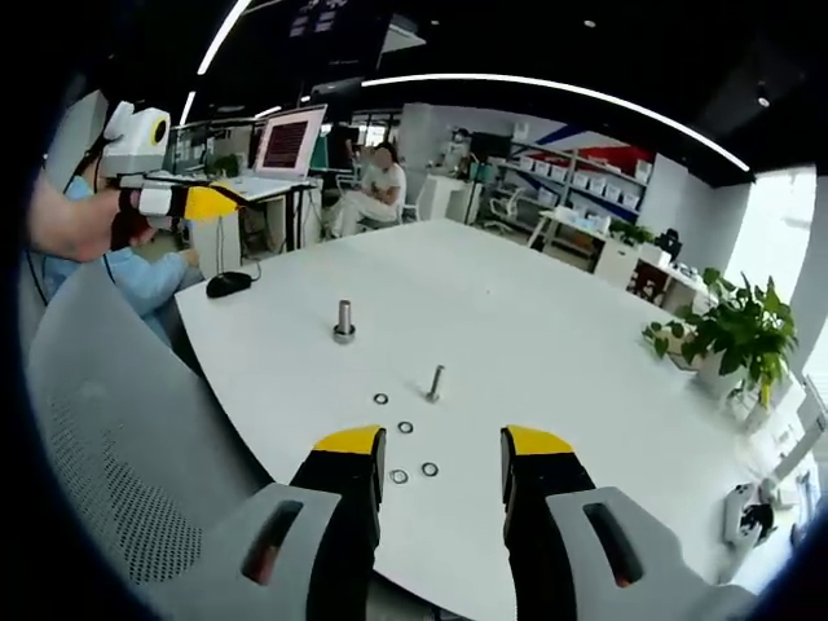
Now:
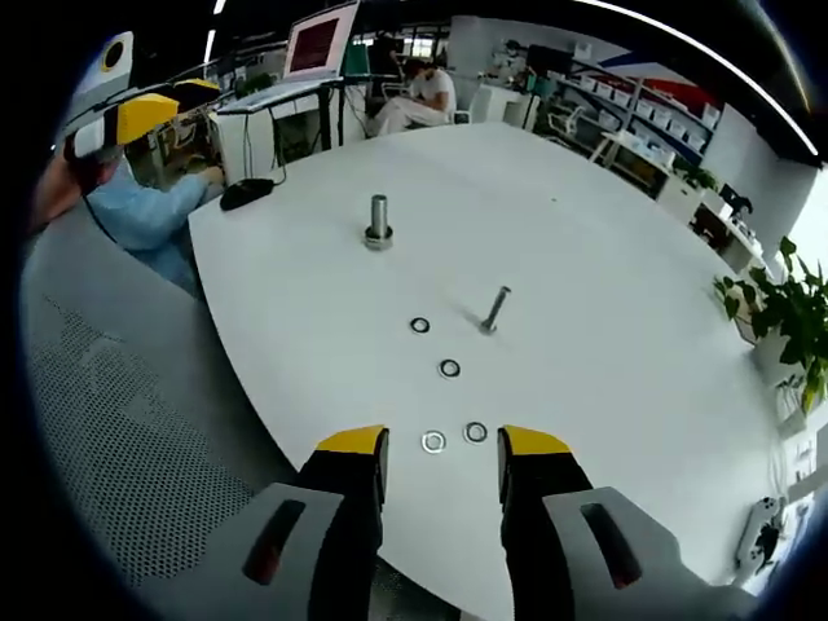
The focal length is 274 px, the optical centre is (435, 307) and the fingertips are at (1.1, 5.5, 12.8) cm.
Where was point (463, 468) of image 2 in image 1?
[425, 495]
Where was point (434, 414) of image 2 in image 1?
[397, 459]
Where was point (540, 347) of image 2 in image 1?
[475, 408]
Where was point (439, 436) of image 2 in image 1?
[402, 473]
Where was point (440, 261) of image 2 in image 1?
[393, 351]
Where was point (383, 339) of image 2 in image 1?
[353, 409]
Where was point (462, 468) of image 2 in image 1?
[424, 495]
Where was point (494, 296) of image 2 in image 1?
[434, 374]
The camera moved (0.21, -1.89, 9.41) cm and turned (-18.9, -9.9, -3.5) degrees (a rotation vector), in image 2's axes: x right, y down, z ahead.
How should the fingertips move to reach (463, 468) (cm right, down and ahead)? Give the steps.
In image 1: (425, 495)
Lens distortion: too large to triangulate
Depth by eye ~ 18.5 cm
Right of the camera ~ 2.2 cm
Down from the camera ~ 12.5 cm
From the fingertips = (right, down, depth) - fingertips = (2.2, 12.5, 18.5) - (1.1, 5.5, 12.8) = (1.1, 7.0, 5.7) cm
If I closed now, would that point be between the fingertips? no
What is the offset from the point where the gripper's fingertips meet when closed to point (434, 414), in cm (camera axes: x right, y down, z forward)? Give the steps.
In image 1: (397, 459)
Lens distortion: too large to triangulate
Depth by eye ~ 21.1 cm
Right of the camera ~ -0.1 cm
Down from the camera ~ 8.7 cm
From the fingertips = (right, down, depth) - fingertips = (-0.1, 8.7, 21.1) - (1.1, 5.5, 12.8) = (-1.2, 3.2, 8.3) cm
If I closed now, would that point be between the fingertips? no
